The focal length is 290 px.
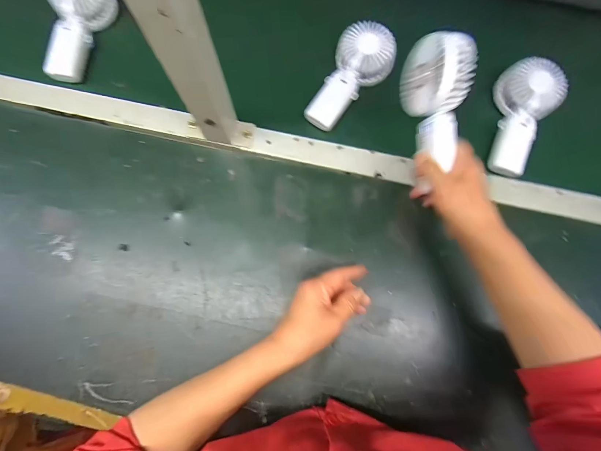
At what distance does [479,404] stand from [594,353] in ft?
0.519

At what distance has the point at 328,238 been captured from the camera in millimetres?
416

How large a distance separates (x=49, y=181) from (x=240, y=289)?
325 mm

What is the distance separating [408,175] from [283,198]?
0.610 feet

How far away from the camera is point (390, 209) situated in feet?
1.375

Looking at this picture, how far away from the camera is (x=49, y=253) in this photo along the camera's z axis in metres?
0.401

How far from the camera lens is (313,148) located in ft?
1.443

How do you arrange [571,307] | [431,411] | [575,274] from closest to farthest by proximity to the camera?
[571,307] < [431,411] < [575,274]

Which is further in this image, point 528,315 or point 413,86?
point 413,86

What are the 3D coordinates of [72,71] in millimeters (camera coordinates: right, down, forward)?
(-351, -236, 447)

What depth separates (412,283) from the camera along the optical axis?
1.301 ft

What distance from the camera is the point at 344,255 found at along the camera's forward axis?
1.342 feet

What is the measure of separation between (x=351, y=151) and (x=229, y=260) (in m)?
0.240

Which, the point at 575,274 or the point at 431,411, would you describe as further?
the point at 575,274

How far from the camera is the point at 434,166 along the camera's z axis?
13.41 inches

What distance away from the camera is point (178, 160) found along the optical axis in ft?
1.437

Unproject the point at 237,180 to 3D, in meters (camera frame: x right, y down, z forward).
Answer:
(-0.093, -0.066, 0.429)

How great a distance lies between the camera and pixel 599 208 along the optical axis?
41.9 centimetres

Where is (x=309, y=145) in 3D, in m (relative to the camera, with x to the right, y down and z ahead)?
(0.014, -0.121, 0.441)

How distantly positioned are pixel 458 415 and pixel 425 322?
115mm

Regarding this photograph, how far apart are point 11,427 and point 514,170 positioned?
102.1cm

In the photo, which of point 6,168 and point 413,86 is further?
point 6,168

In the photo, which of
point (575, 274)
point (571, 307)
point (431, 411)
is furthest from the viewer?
point (575, 274)
